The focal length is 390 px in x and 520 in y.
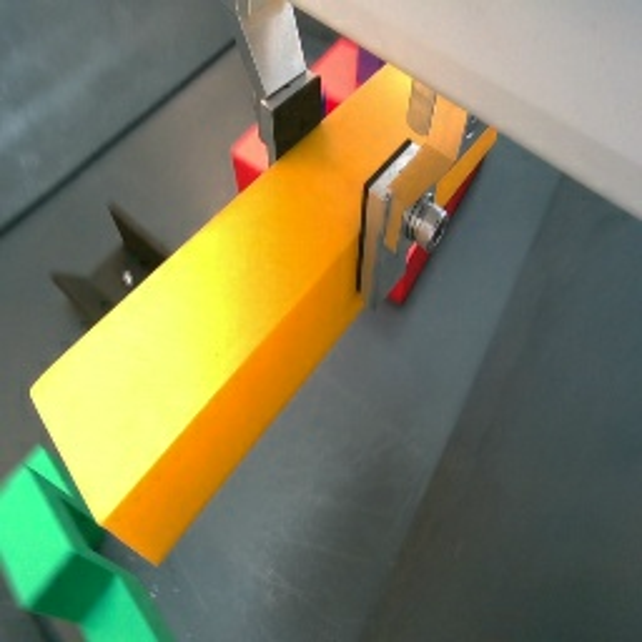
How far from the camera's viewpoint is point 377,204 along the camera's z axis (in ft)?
0.37

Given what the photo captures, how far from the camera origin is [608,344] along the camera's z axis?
0.28m

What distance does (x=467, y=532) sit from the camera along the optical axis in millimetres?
263

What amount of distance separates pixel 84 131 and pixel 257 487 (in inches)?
18.16

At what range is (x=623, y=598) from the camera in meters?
0.18

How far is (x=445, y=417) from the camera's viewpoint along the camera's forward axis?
0.35m

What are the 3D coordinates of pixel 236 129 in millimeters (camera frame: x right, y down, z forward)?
(-112, -209, 566)

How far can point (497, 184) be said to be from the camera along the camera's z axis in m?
0.49

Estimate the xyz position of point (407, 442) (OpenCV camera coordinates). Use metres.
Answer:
(0.083, 0.081, 0.344)

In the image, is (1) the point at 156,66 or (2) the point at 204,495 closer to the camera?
(2) the point at 204,495

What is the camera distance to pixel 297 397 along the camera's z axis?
0.37 metres

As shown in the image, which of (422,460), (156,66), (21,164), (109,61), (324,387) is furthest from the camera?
(156,66)

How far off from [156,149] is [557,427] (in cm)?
54.1

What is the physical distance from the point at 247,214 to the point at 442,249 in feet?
1.17

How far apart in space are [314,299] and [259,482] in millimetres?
243

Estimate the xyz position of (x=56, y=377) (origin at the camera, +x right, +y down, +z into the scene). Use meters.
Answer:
(-0.071, 0.012, 0.107)

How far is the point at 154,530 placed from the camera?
10.8 cm

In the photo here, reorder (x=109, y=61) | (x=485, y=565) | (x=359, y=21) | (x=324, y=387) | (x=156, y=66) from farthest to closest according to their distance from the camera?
1. (x=156, y=66)
2. (x=109, y=61)
3. (x=324, y=387)
4. (x=485, y=565)
5. (x=359, y=21)

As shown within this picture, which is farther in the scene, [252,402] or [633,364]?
[633,364]

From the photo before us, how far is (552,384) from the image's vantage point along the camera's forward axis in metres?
0.29

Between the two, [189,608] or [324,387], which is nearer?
[189,608]

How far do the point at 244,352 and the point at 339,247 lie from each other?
40 millimetres

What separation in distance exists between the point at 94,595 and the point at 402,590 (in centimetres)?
20.7
